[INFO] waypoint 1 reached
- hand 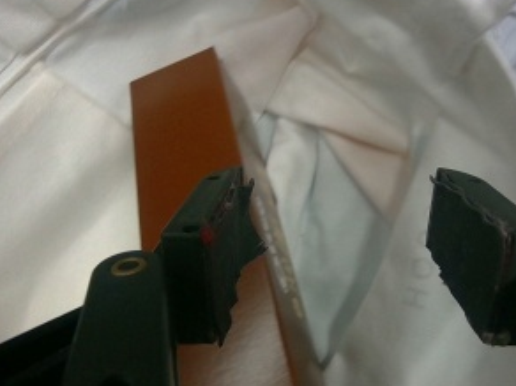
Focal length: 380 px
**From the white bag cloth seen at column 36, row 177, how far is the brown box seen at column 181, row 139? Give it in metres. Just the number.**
0.087

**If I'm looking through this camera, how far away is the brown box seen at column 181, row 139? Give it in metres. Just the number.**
0.177

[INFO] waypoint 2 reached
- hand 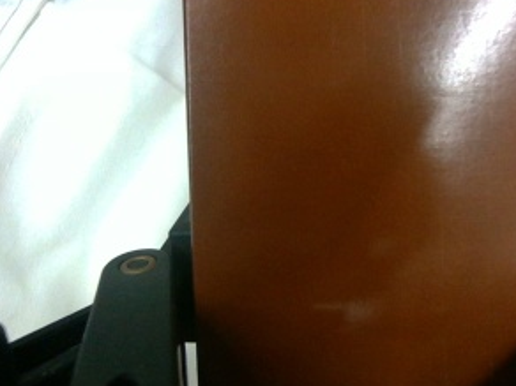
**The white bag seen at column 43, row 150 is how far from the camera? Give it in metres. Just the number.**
0.187

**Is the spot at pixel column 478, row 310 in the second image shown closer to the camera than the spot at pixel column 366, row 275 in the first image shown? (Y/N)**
Y

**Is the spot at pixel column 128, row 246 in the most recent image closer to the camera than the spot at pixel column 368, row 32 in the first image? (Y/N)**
N

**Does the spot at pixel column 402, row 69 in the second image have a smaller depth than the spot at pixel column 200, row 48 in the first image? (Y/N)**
Y

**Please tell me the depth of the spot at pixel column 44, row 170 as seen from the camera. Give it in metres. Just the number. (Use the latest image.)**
0.188

